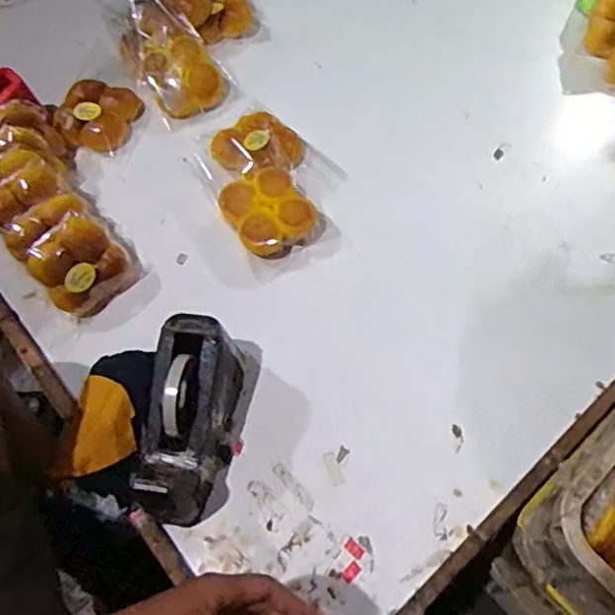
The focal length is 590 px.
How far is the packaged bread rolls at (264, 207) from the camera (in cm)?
79.2
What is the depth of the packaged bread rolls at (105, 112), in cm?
89.3
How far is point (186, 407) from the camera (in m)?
0.60
